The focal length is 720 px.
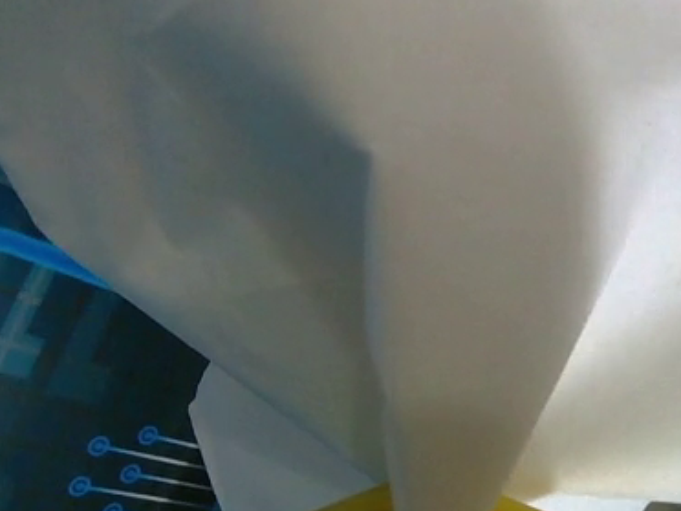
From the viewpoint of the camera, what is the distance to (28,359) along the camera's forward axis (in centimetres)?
59.1

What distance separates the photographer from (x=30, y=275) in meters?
0.579

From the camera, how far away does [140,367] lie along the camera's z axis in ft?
2.119

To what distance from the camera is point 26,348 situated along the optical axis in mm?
589

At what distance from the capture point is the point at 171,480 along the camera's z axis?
0.685m

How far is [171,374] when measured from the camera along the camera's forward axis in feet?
2.179
